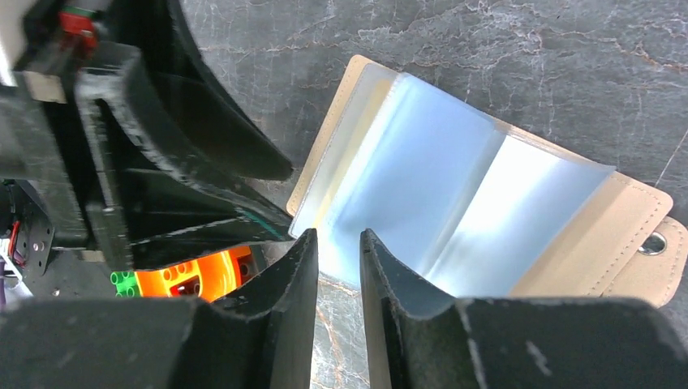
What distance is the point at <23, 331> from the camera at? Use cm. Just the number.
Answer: 3.2
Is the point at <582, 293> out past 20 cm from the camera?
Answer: no
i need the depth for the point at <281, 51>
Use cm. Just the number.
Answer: 23.1
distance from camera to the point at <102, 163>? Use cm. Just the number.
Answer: 10.6
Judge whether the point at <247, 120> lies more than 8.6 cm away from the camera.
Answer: yes
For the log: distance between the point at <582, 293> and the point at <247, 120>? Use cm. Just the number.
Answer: 18.0
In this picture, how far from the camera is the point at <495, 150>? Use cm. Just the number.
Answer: 15.9
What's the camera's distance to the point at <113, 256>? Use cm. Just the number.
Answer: 14.2
